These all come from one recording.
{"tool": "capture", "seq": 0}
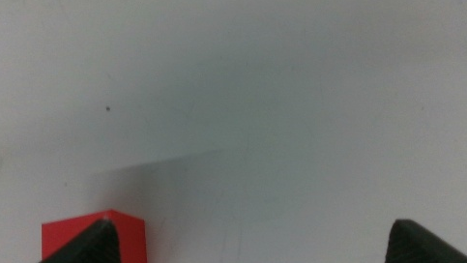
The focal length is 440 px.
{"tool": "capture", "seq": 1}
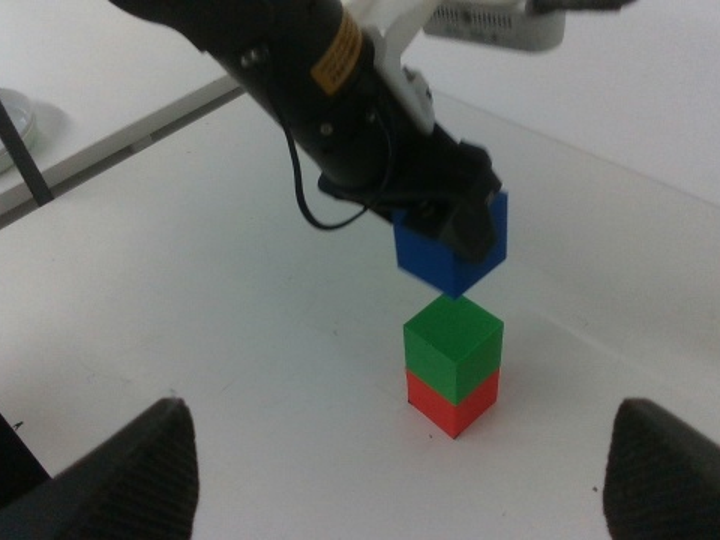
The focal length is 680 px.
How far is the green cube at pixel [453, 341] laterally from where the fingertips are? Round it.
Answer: 0.05 meters right.
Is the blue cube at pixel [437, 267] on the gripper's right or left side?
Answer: Right.
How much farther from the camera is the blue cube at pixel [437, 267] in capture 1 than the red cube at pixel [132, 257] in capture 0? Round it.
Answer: 0.11 meters.
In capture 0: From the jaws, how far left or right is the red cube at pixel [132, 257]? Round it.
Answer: 0.07 meters left.
